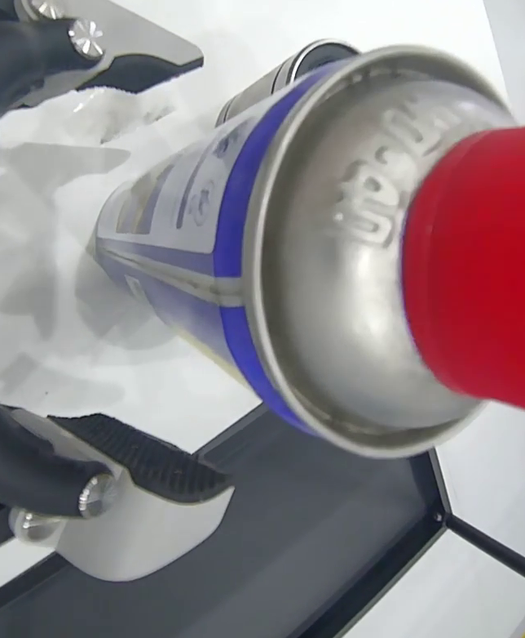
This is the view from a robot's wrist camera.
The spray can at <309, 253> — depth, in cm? 5.5 cm
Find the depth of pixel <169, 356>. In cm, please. 20.4 cm
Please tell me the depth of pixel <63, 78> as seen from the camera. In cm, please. 6.8 cm
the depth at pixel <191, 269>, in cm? 7.2 cm
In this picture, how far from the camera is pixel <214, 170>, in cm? 6.6 cm
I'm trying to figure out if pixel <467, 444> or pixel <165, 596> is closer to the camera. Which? pixel <165, 596>
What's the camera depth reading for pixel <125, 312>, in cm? 18.9 cm
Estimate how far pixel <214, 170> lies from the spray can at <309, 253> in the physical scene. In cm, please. 2.5 cm
